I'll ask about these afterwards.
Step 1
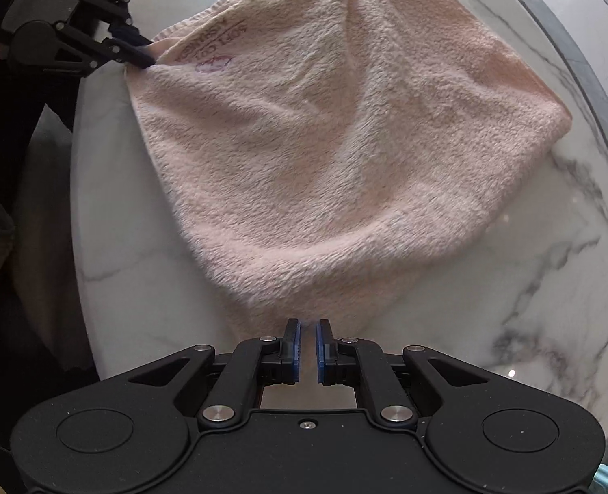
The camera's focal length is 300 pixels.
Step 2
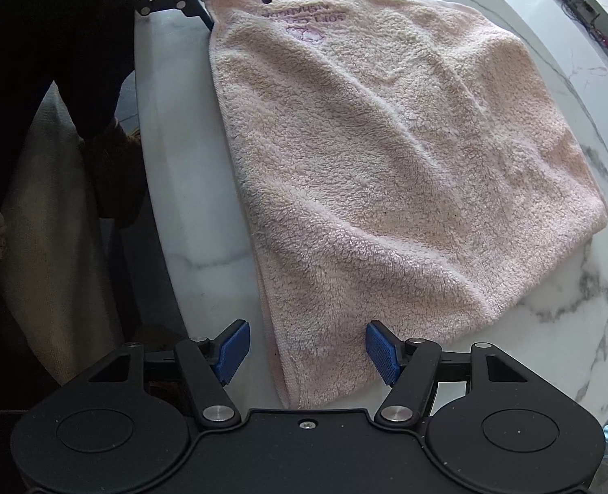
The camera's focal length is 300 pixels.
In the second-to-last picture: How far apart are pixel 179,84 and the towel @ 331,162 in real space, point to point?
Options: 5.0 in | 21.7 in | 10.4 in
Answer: 5.0 in
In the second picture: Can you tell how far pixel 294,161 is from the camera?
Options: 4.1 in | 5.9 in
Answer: 5.9 in
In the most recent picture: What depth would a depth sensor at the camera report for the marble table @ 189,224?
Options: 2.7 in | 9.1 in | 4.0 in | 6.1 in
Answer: 6.1 in
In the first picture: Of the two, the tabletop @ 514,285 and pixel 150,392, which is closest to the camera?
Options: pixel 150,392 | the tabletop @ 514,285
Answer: pixel 150,392
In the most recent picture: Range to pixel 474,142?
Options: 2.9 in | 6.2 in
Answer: 6.2 in
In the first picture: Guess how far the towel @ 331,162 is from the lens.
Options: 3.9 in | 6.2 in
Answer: 6.2 in
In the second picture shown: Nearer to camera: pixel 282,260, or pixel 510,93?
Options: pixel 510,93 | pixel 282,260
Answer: pixel 282,260
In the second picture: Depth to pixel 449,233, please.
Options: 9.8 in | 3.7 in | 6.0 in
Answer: 6.0 in
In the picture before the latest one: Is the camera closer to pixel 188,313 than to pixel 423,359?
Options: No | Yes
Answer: No
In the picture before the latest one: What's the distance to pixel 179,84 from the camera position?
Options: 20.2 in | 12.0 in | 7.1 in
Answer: 7.1 in
